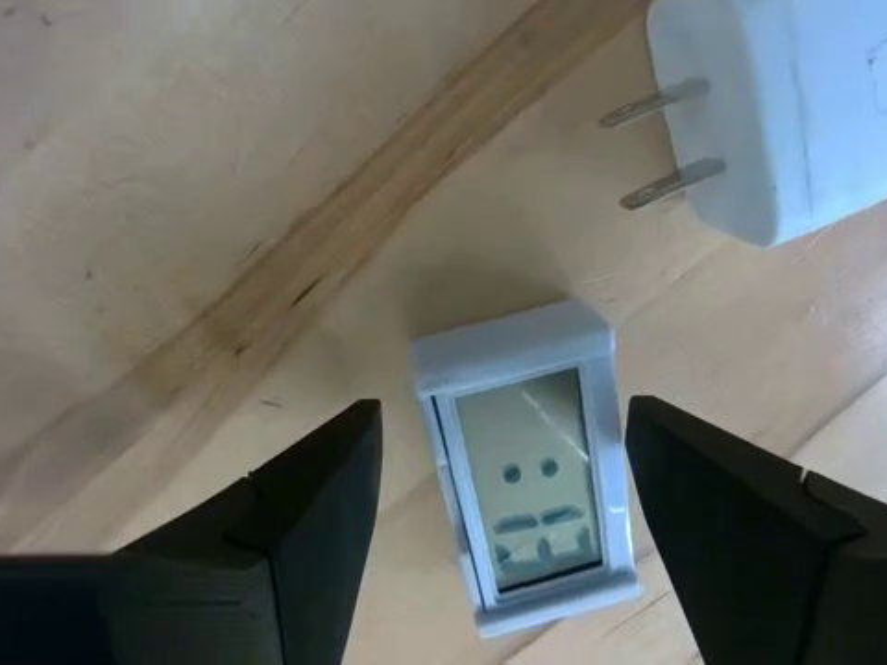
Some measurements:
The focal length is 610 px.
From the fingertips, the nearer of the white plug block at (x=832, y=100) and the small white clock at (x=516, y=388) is the small white clock.
